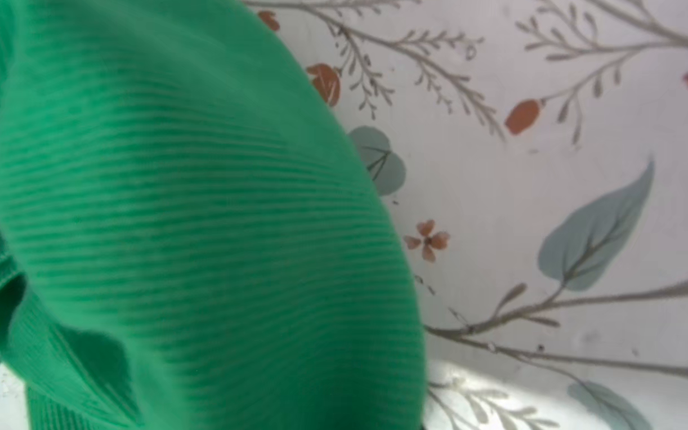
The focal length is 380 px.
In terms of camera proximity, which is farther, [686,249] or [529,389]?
[529,389]

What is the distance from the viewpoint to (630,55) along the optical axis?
3.05 inches

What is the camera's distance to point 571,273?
0.092 metres

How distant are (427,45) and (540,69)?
27 mm

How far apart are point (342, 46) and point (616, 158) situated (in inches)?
2.78

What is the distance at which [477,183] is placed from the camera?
0.095 m

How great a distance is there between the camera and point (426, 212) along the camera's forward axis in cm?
10.2

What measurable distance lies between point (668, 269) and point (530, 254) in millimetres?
28

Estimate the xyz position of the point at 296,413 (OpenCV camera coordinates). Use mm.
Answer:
(-9, 34, 72)

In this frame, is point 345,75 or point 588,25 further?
point 345,75

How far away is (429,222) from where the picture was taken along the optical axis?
0.335 ft

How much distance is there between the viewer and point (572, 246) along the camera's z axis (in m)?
0.091

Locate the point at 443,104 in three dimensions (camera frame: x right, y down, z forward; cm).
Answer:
(2.5, -2.6, 9.3)

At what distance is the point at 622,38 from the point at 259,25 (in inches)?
3.31

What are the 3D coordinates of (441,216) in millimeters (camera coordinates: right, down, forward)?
(26, 0, 101)

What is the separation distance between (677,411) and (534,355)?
0.104ft

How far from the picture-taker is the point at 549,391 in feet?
0.332

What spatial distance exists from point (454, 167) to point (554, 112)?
0.025 m

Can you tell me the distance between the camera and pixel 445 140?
96 mm

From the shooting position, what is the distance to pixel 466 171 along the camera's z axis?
95 mm

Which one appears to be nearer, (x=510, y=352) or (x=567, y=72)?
(x=567, y=72)
